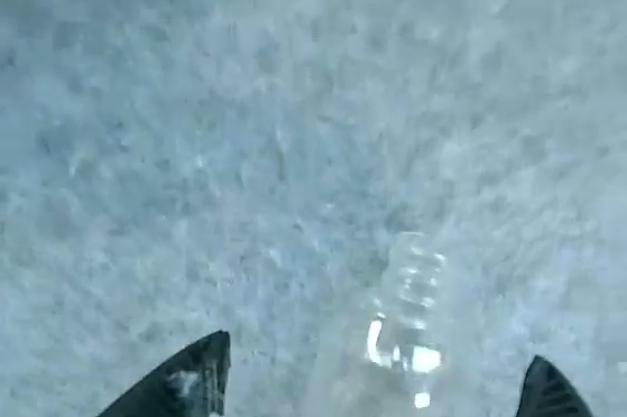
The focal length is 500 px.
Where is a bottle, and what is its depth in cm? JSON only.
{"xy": [386, 383], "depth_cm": 16.2}
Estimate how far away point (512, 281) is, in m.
0.15
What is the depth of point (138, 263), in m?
0.15
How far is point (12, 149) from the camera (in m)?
0.14
